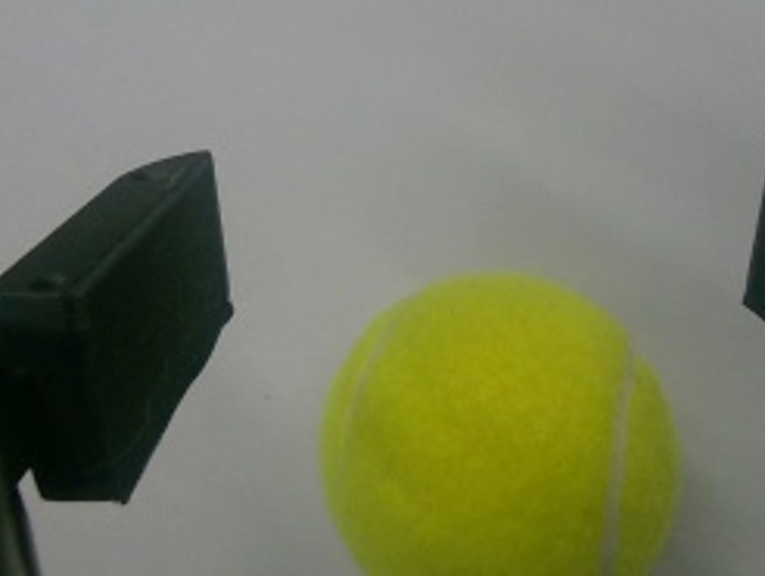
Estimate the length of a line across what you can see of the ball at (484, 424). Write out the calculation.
True span ≈ 6.4 cm
Opposite edges: (324, 424), (673, 424)
Apparent span = 673 - 324 = 349 px
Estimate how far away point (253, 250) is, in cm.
20.1
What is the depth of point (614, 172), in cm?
18.9
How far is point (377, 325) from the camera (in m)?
0.129
